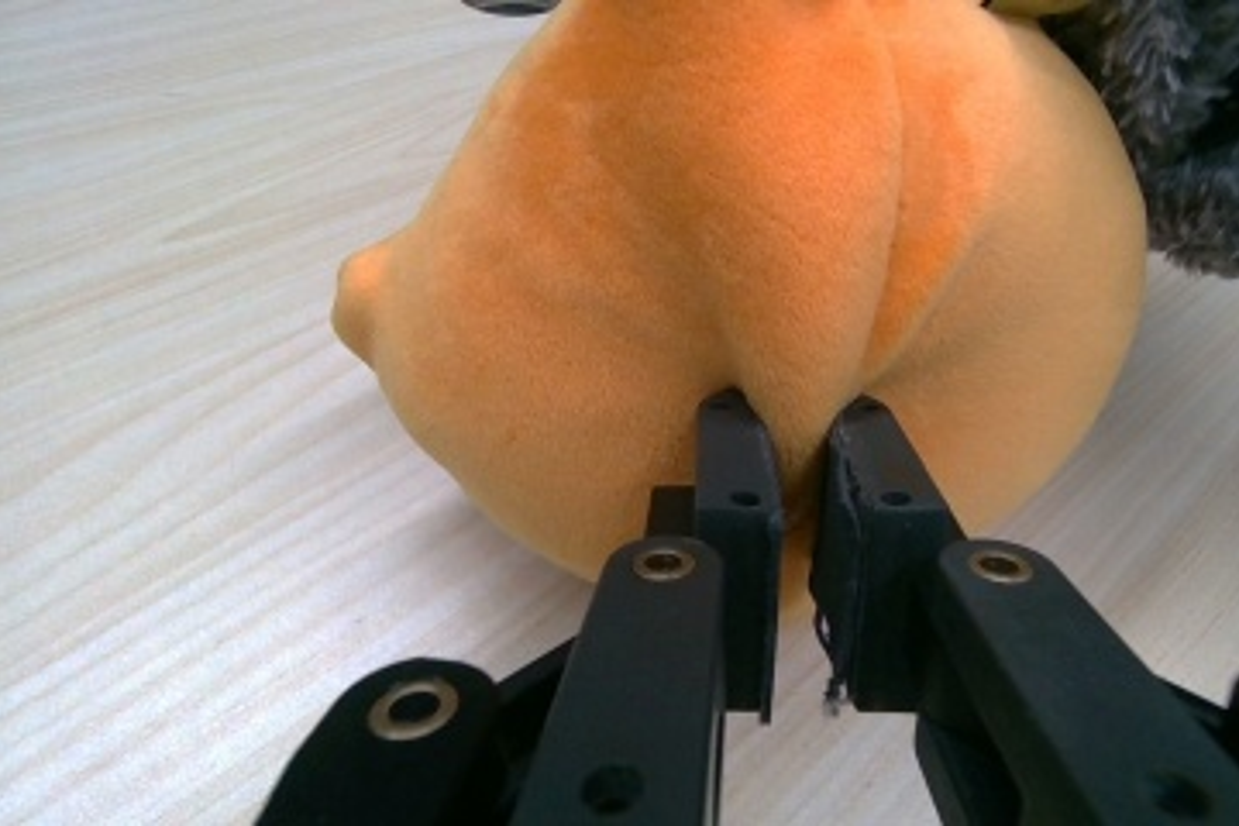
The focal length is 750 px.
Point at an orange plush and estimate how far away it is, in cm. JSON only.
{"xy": [786, 197], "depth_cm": 9.2}
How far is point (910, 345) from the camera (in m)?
0.098
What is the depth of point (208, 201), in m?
0.226
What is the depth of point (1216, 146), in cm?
13.6
